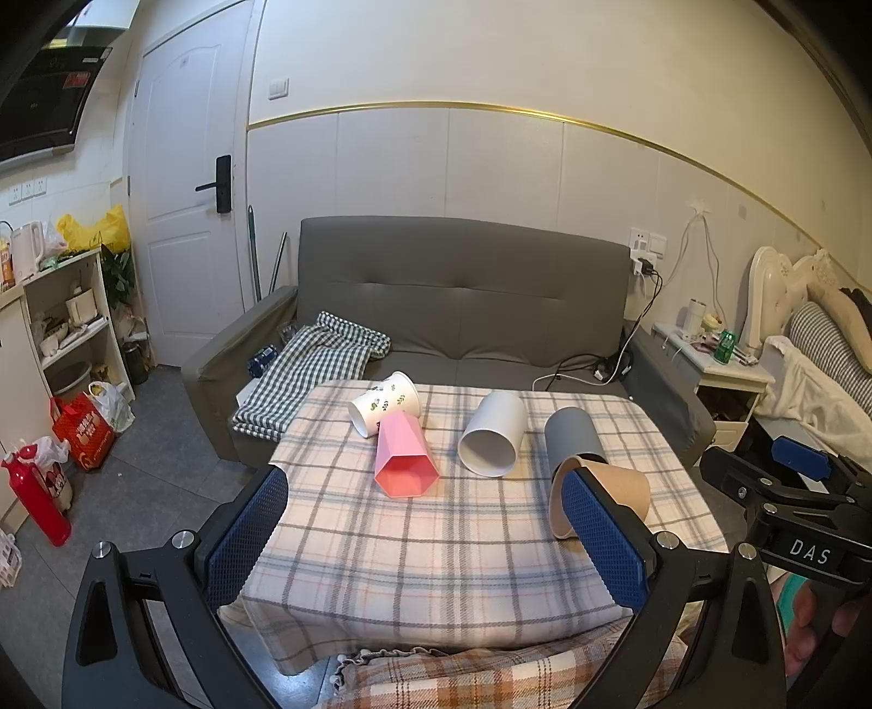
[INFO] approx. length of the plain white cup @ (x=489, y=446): 11.1 centimetres
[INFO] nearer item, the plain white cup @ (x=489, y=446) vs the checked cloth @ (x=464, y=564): the checked cloth
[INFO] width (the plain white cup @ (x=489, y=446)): 6.4 centimetres
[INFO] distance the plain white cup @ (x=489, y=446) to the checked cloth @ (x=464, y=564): 16.4 centimetres
